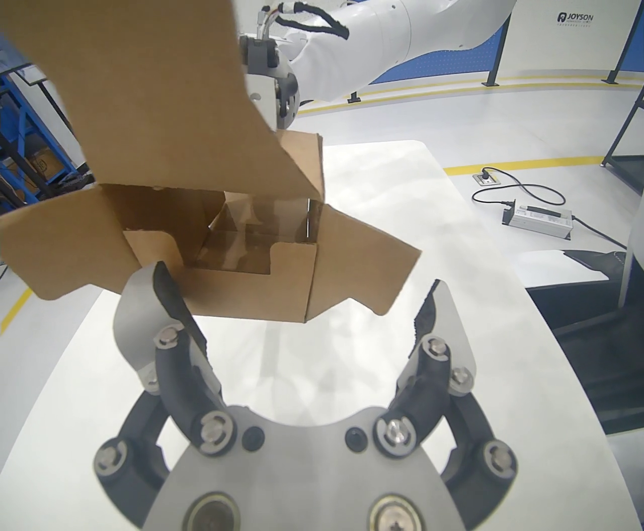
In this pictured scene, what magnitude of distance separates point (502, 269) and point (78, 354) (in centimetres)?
56.6

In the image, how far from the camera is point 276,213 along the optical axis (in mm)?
189

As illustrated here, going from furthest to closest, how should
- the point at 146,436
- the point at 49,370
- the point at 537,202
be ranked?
the point at 537,202
the point at 49,370
the point at 146,436

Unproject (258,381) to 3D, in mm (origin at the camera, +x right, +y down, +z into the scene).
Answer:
(-52, 118, 251)

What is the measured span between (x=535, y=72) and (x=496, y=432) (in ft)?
12.152

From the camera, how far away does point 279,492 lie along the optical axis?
0.048 meters

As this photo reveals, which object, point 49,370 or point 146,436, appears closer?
point 146,436

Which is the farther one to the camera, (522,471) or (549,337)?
(549,337)

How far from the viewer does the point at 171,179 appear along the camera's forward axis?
69 millimetres

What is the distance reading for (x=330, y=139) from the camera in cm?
207.1

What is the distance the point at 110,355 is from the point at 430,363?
0.365 meters

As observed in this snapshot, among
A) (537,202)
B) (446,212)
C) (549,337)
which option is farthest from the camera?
(537,202)

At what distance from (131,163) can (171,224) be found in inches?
1.90

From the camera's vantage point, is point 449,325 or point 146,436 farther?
point 449,325

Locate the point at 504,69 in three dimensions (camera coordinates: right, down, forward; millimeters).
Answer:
(2071, -2108, 2300)

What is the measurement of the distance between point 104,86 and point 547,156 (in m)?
2.253

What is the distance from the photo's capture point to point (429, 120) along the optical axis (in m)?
2.047

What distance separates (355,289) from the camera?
0.352ft

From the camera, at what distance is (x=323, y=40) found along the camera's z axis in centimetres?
24.0

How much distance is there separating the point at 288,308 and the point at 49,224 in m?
0.098

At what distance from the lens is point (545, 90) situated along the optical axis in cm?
220.8

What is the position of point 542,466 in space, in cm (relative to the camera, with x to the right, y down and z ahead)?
(19.1, 16.0, 17.3)

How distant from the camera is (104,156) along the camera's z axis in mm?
62
